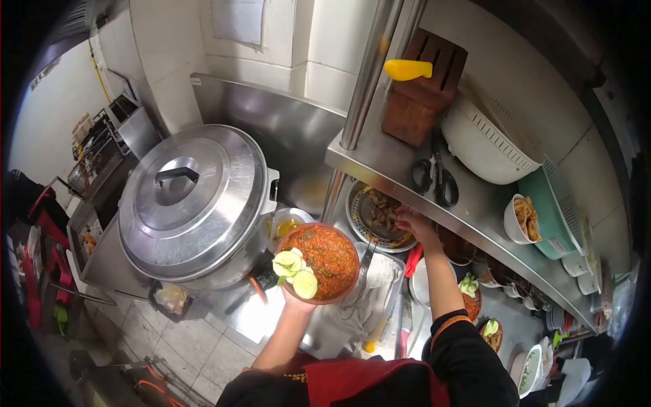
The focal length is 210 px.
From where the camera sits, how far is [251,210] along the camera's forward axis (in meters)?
0.466

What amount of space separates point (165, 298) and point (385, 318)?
3.658 ft

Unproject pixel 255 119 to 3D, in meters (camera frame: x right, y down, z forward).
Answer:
(-0.255, -0.306, 0.666)

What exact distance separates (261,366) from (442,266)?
44.5 centimetres

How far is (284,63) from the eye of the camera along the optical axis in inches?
17.53

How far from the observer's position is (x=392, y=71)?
0.433 ft

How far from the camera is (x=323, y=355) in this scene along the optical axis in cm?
44.0

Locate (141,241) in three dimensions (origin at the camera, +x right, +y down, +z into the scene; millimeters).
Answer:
(-458, 88, 356)

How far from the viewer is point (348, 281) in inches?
15.65

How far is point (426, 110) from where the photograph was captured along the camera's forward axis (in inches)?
10.26

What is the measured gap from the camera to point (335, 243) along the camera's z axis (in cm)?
44.0

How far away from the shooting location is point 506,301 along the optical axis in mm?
577

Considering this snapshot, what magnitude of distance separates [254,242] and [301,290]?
1.144 feet

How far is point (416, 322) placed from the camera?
1.683ft

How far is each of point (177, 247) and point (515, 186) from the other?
2.552ft

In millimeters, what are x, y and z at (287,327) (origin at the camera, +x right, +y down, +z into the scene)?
(-80, 241, 356)

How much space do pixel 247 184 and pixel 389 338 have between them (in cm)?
55.9

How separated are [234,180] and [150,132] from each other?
0.469 m
